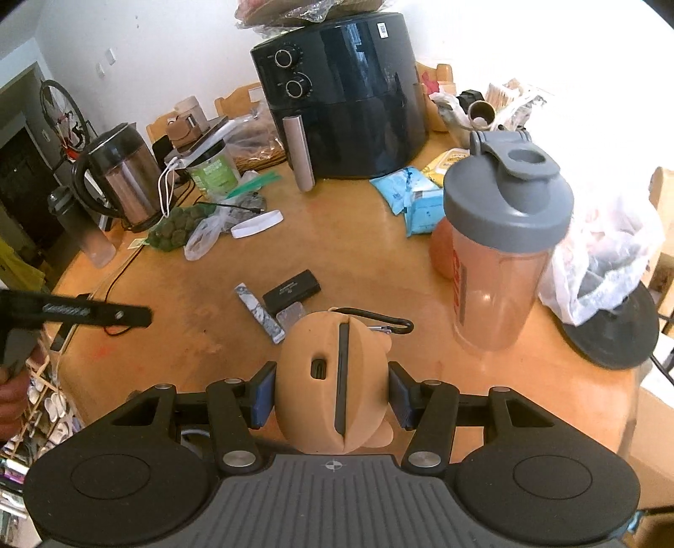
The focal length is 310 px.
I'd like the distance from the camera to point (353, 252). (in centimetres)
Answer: Around 42.2 centimetres.
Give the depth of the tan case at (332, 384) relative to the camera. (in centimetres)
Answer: Around 10.8 centimetres.
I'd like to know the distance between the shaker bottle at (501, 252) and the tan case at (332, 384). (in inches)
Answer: Around 5.3 inches.
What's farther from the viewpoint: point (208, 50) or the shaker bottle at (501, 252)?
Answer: Point (208, 50).
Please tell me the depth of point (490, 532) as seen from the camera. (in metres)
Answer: Around 0.036 metres.
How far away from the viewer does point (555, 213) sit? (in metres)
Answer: Around 0.144 metres.
